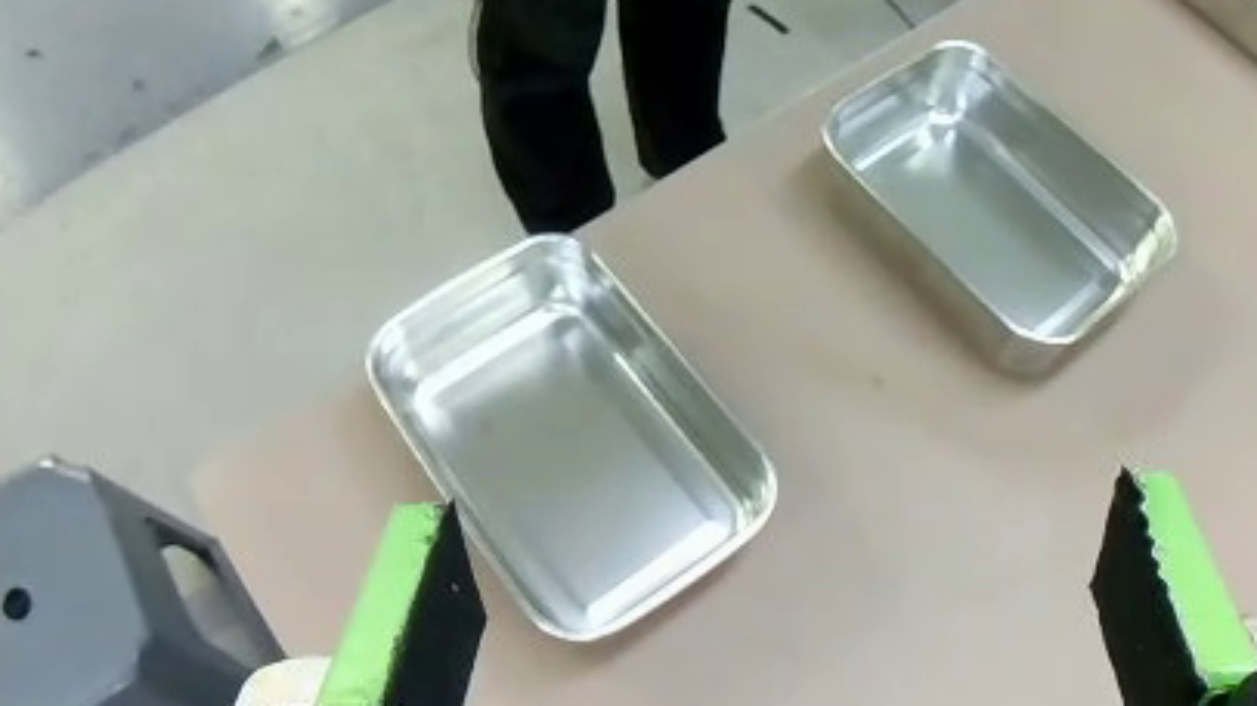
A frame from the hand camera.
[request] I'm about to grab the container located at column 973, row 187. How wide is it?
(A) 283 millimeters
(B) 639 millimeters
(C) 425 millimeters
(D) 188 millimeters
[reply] D
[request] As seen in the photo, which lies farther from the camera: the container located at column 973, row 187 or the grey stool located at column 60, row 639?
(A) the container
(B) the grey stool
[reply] B
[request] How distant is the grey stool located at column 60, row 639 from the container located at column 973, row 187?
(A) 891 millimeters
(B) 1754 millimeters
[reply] A
